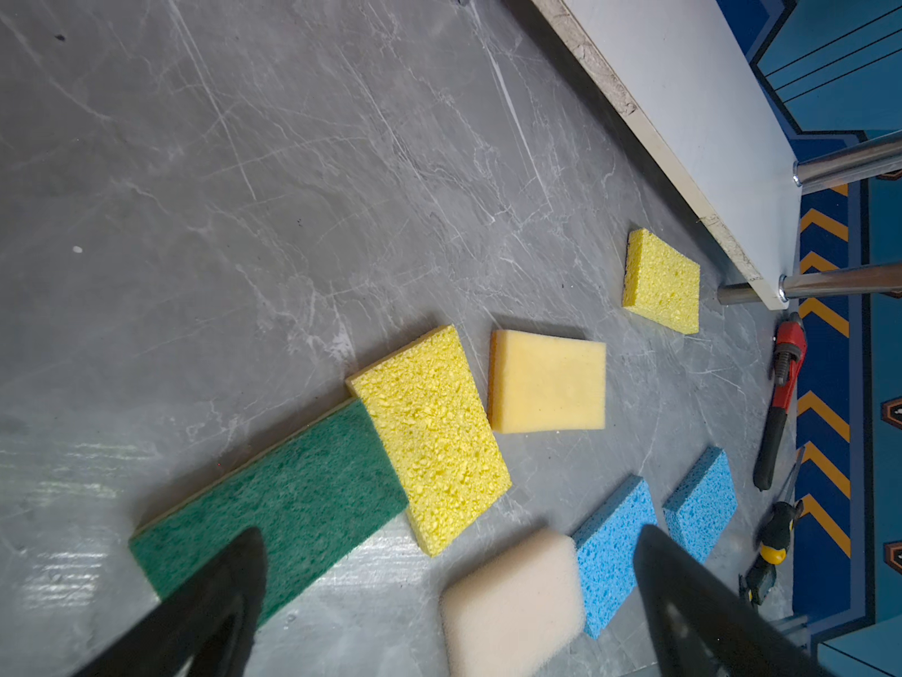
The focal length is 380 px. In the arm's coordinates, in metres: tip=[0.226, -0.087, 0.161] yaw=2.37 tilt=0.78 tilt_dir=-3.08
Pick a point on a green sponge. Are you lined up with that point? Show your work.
Green sponge: pixel (287, 497)
Where the gripper would land if lowered straight down: (321, 452)
Offset right in the image: about -0.016 m
Offset up in the image: about -0.020 m
Image right, in the arm's axes = (cos(yaw), sin(yaw)) = (cos(2.37), sin(2.37)) = (-0.717, 0.697)
Image up, in the arm's axes = (-sin(yaw), cos(yaw)) = (-0.697, -0.717)
Move = offset right * image right + offset up * image up = -0.016 * (-0.717, 0.697) + (-0.020) * (-0.697, -0.717) = (0.025, 0.003) m
Goal = tip + move = (0.226, -0.087) + (0.025, 0.003) = (0.251, -0.084) m
Length of the move = sqrt(0.025^2 + 0.003^2) = 0.025 m
Lined up (within 0.02 m)? 0.025 >= 0.02, so no
